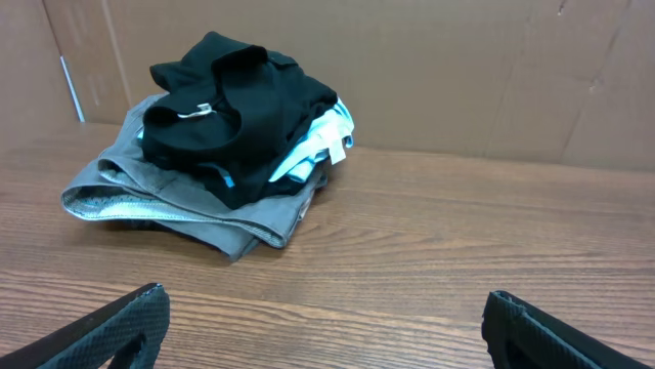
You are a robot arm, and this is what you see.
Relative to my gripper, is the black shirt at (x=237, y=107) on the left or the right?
left
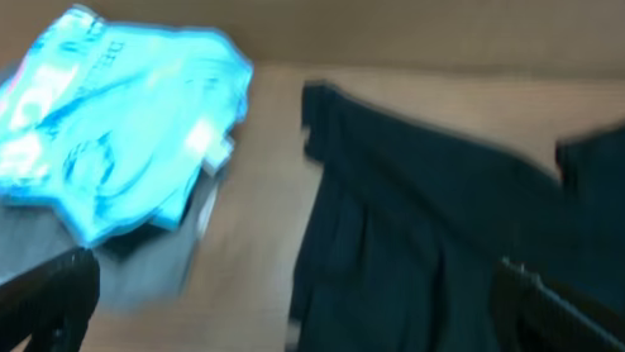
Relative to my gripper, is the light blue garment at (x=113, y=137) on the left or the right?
left
